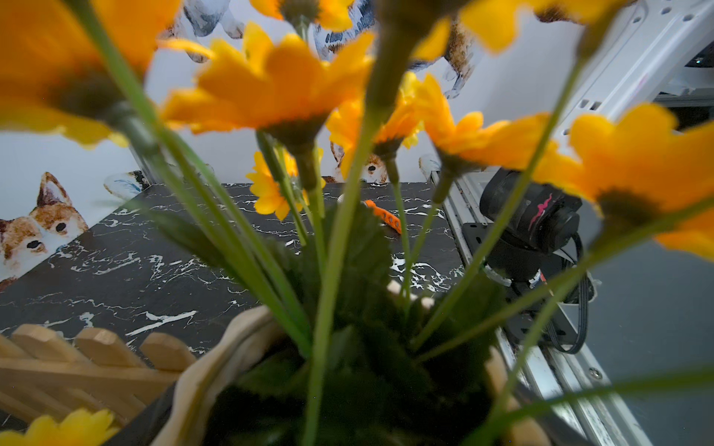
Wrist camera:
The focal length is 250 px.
- Pixel <643, 52> or pixel <117, 290>: which one is farther away from the camera? Return JSON.
- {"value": "pixel <117, 290>"}
- What is the depth value of pixel <550, 382>? Report lengths in mm. Return JSON.
- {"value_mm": 246}
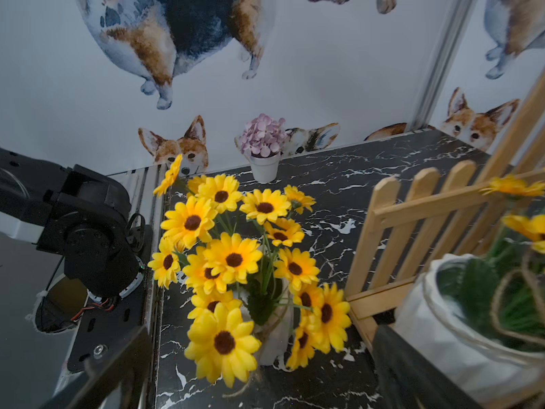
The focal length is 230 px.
- Pixel <384, 287> or pixel <294, 67>: which one is farther away from the camera? Return JSON.
- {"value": "pixel <294, 67>"}
- What is the depth value of pixel <517, 175>? Report lengths in mm. Return JSON.
- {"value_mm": 220}
